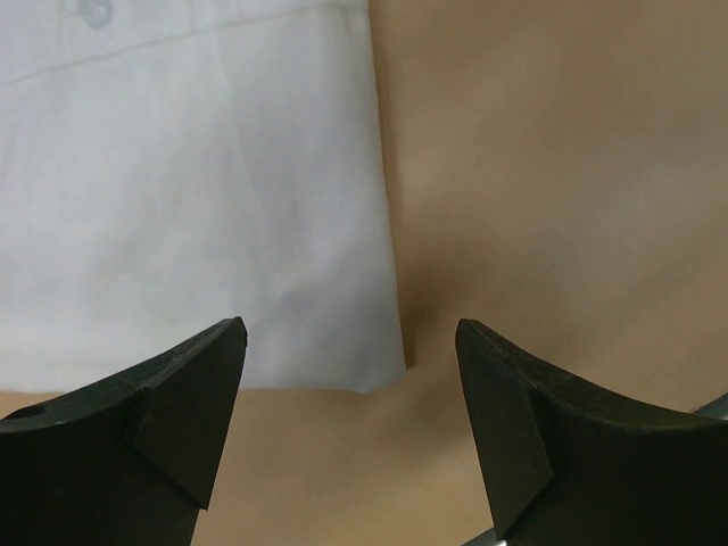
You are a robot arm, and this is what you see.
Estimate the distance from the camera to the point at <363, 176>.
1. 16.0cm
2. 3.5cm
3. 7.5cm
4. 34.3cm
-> 1
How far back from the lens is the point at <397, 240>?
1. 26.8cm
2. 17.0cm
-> 2
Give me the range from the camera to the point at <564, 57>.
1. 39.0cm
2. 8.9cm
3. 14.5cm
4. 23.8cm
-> 3
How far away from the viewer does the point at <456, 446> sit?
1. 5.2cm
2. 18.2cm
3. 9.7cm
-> 2
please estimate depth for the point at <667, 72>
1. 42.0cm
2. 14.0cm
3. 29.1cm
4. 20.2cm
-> 2
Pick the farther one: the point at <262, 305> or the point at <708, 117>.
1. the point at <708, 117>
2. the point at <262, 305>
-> 2
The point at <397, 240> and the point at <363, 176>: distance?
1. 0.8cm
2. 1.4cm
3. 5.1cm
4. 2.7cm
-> 4
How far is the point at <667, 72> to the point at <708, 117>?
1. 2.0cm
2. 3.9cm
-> 1
